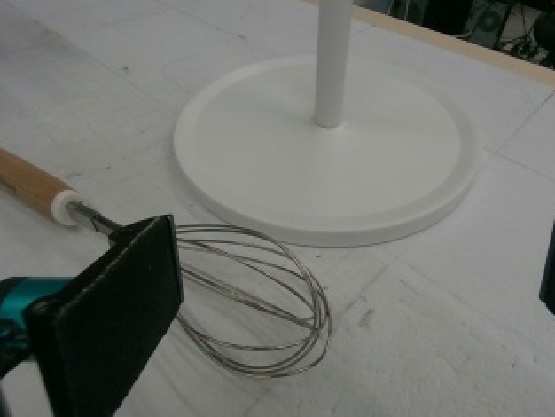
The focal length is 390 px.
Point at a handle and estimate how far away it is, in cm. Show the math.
Location: (32, 185)
Opposite edges: (4, 189), (21, 158)
Apparent size = √((21 − 4)² + (189 − 158)²) = 35 px
Actual size ≈ 1.9 cm
Distance = focal length × actual size / apparent size = 390 × 1.9 / 35 = 21.2 cm
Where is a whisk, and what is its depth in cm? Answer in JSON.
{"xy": [263, 286], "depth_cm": 18.4}
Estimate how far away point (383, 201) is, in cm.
21.2
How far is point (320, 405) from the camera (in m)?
0.147
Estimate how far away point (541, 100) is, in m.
0.317
